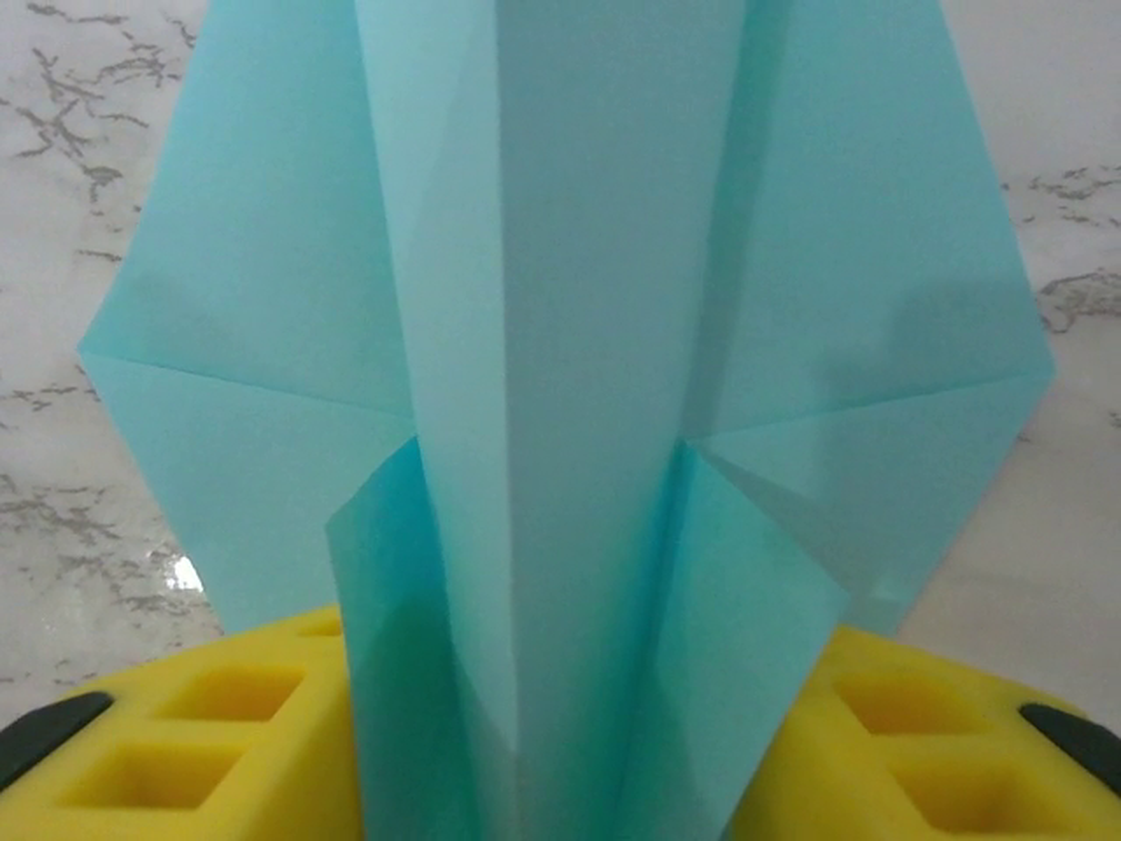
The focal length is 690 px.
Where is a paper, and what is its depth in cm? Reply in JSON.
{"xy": [352, 281], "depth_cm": 9.7}
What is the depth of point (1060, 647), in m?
0.092
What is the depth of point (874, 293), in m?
0.096
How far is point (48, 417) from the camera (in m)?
0.100
